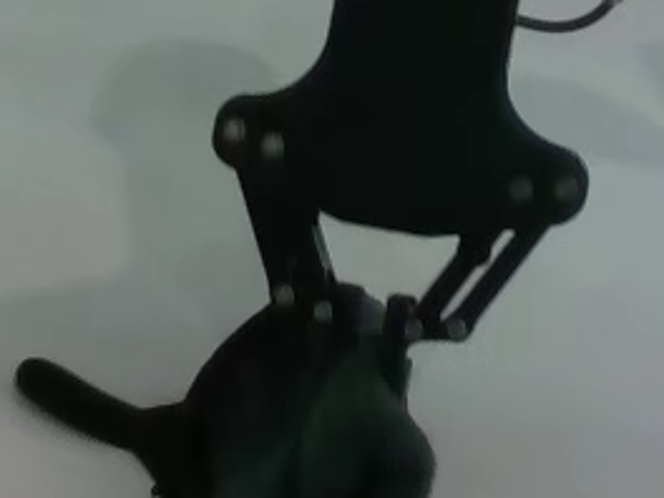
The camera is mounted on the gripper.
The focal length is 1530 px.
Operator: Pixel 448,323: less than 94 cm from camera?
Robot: Yes
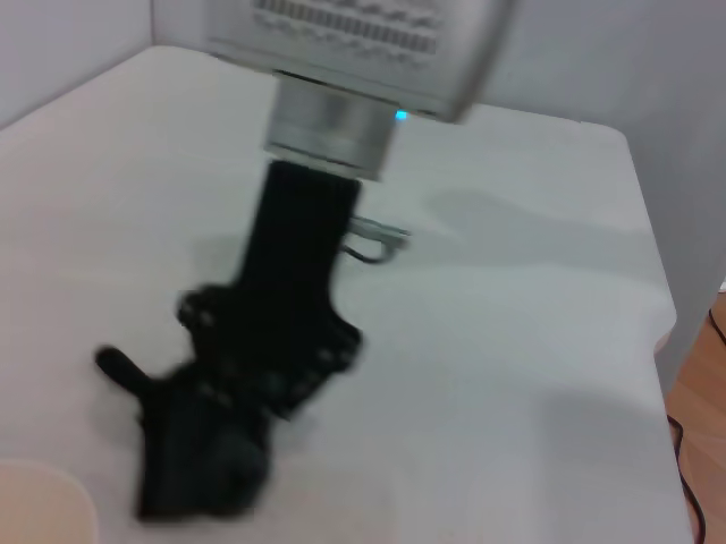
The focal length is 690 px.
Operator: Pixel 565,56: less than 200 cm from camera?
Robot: Yes
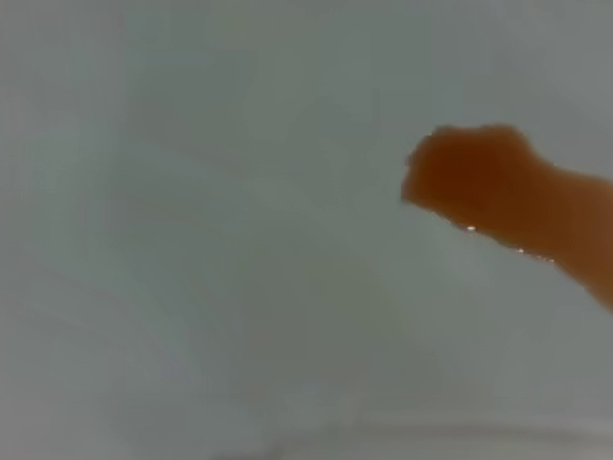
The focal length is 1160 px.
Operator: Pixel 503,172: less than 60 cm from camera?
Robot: Yes
